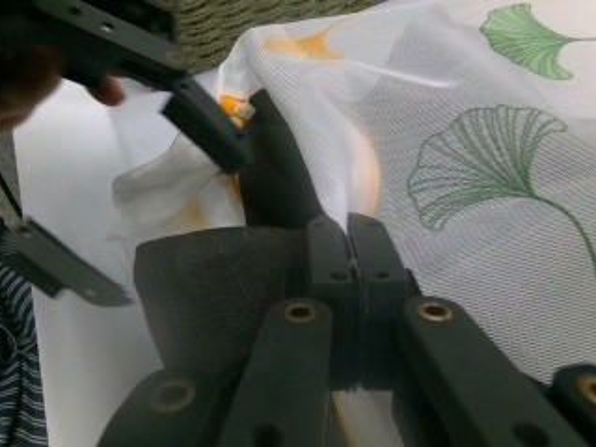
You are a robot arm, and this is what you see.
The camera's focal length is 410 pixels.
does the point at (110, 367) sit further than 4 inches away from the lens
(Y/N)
Y.
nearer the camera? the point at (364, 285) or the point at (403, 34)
point at (364, 285)
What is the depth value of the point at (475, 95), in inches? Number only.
8
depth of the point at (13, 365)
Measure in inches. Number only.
12
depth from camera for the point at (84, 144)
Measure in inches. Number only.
13
